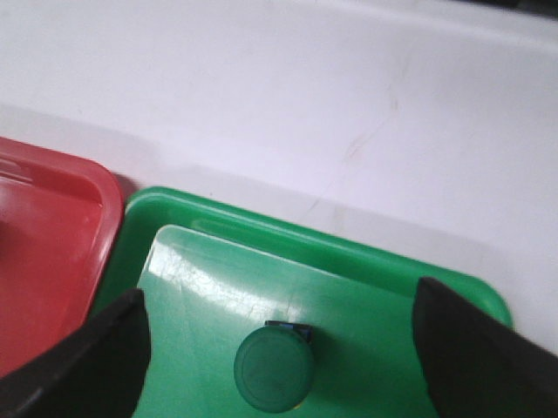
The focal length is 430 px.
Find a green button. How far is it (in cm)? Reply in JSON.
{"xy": [274, 361], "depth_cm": 20.0}
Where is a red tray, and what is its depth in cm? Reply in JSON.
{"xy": [61, 200], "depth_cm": 31.3}
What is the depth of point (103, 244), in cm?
27.2
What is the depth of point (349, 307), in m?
0.27
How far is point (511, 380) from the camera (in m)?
0.07
